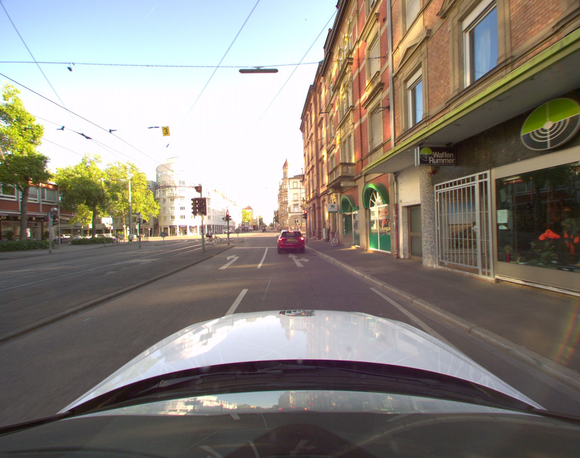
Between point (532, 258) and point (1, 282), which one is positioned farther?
point (1, 282)

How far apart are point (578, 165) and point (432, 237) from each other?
18.9 ft

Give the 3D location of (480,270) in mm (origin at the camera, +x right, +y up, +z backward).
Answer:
(4958, -1133, -5770)

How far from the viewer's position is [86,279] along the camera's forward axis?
6.52m

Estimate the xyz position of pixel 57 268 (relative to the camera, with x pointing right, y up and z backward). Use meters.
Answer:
(-9.89, -1.68, -9.08)

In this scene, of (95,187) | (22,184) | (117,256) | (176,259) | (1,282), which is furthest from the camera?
(95,187)

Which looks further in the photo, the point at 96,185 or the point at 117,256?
the point at 96,185

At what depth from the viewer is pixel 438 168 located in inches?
267

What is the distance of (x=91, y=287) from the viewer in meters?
5.60

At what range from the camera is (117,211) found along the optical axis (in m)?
63.3

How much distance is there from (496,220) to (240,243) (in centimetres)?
2019

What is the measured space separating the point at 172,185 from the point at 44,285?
233ft

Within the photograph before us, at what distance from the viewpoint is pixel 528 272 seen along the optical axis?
4.48m

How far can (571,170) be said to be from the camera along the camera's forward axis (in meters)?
7.55

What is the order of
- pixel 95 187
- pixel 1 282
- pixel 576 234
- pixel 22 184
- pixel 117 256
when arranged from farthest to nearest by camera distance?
pixel 95 187 → pixel 22 184 → pixel 117 256 → pixel 1 282 → pixel 576 234

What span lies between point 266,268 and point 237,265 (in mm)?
1672

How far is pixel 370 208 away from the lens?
39.0 ft

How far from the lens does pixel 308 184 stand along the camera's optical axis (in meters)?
29.0

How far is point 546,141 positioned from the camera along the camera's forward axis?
13.0 feet

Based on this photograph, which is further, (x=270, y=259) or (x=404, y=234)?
(x=270, y=259)

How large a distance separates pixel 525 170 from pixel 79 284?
11.1 metres

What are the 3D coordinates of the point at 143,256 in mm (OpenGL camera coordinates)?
(-8785, -1644, -12701)

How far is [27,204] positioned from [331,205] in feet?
97.3
